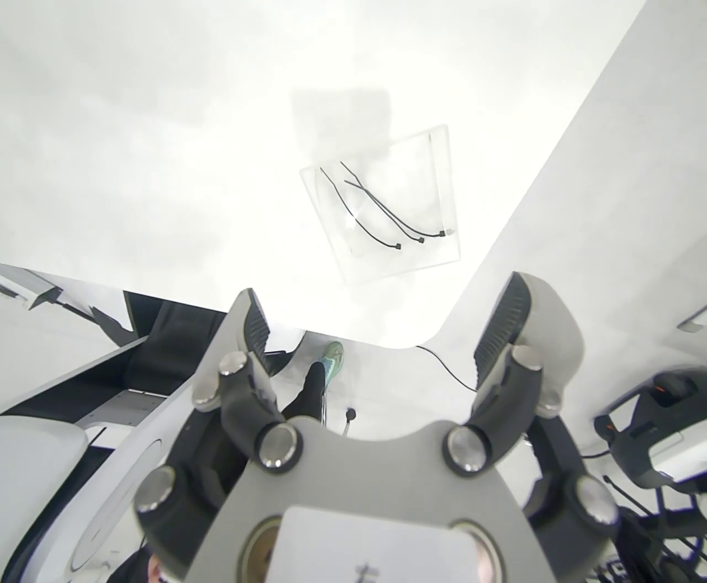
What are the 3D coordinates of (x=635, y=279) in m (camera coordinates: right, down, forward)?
(1.089, 0.030, 1.028)

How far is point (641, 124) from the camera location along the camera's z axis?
74.5 cm

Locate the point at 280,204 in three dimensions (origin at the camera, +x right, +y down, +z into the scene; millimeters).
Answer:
(-78, -57, 205)

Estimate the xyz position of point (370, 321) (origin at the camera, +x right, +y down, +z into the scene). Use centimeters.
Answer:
(-0.5, 5.4, 27.2)

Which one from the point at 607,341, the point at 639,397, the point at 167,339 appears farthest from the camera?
the point at 639,397

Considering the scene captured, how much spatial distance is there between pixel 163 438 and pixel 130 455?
0.248 feet

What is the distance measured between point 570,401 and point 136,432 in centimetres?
196.7

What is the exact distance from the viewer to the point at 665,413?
1.250 m

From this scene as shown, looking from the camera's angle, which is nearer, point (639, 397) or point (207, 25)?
point (207, 25)

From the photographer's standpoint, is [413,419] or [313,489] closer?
[313,489]

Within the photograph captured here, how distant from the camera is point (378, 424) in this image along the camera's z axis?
1.662m

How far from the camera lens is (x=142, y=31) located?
0.490ft

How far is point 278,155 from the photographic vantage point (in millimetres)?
185

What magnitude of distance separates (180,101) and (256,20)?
74mm

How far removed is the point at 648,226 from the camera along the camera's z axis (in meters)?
0.911

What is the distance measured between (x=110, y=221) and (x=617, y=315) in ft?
5.398

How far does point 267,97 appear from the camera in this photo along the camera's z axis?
0.167 m

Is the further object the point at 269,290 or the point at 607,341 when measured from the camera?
the point at 607,341

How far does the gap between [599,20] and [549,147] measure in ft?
0.224

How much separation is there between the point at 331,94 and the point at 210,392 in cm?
18.2

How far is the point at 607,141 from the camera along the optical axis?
771mm

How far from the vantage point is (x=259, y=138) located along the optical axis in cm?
17.9

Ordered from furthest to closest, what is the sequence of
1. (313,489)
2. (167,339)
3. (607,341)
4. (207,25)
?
(607,341), (167,339), (207,25), (313,489)
